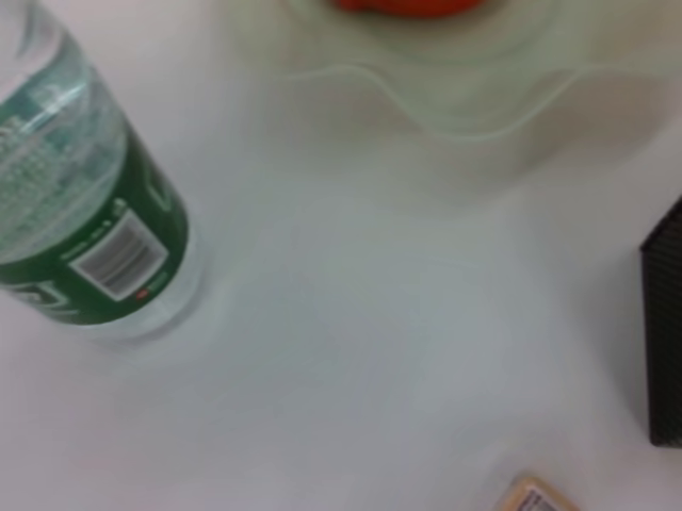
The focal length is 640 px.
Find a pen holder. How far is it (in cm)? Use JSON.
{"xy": [666, 320], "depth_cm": 20.1}
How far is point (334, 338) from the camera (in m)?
0.225
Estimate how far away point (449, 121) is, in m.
0.256
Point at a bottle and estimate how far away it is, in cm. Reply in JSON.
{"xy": [75, 213], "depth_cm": 15.7}
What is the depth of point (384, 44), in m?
0.270
